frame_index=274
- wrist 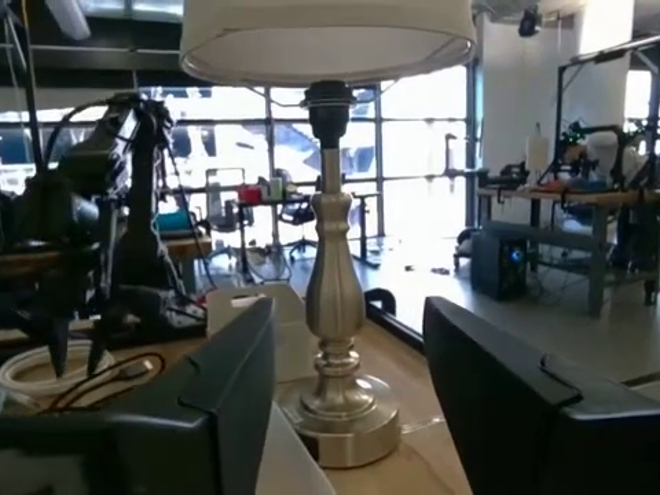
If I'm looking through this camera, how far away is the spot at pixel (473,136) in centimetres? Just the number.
469.0
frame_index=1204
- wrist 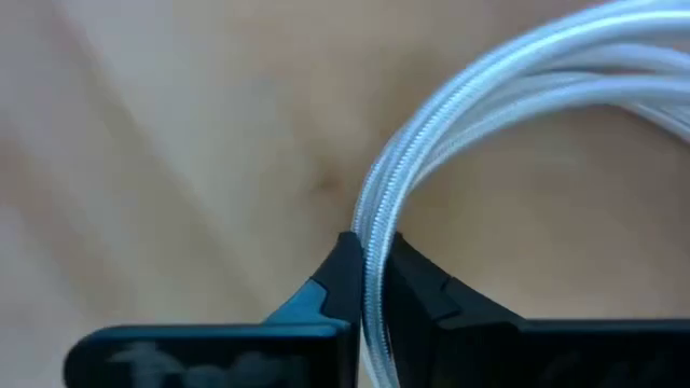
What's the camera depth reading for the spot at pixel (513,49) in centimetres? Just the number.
9.0
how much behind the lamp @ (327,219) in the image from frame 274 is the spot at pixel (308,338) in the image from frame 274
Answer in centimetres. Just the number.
18.8
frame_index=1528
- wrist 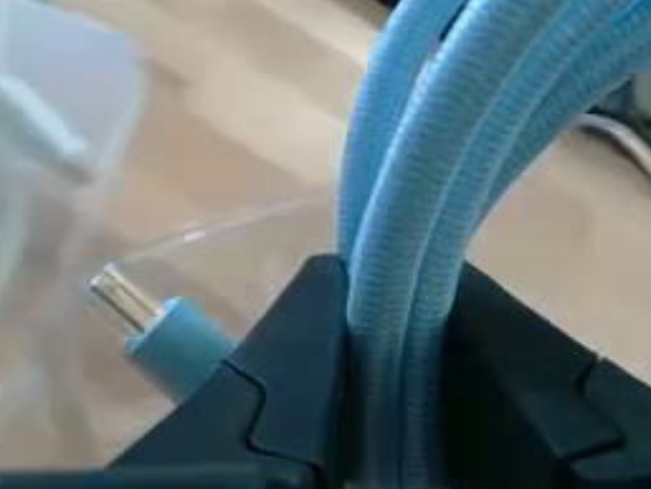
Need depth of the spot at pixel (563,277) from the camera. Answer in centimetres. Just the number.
41.8
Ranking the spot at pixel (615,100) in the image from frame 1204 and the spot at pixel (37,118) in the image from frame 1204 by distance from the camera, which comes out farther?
spot at pixel (37,118) in the image from frame 1204
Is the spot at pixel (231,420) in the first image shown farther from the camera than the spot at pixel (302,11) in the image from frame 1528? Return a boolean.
false
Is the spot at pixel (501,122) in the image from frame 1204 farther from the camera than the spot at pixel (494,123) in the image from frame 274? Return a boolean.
false
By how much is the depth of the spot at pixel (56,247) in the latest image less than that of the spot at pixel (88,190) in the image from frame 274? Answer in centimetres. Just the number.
17.7
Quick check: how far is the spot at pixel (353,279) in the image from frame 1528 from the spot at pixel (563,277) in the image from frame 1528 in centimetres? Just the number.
34.5
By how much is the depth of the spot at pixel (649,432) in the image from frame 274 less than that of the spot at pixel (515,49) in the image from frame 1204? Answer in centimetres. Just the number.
4.1
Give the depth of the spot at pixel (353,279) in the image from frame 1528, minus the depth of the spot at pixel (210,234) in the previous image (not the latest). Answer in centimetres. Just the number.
-3.7
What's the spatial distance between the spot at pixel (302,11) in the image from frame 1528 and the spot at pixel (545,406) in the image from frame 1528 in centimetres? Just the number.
39.9
